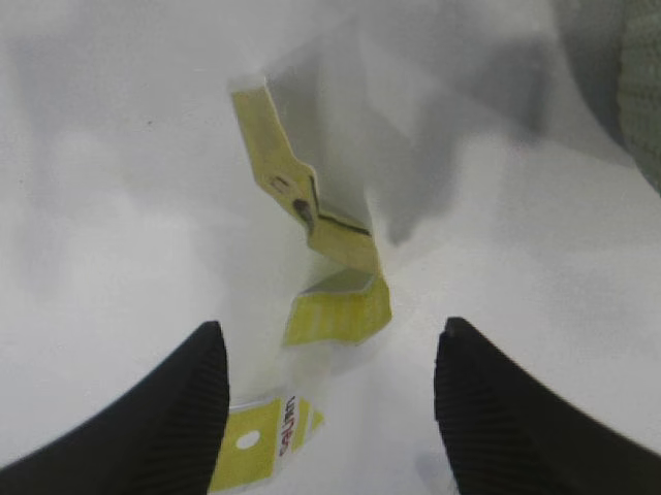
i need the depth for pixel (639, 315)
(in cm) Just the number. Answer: 16.6
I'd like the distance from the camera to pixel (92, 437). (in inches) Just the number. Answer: 2.9
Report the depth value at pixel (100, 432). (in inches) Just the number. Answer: 2.9
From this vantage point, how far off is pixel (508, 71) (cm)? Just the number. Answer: 14.9
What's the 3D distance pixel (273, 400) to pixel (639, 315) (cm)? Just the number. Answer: 12.6
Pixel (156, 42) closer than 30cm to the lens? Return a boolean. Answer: true
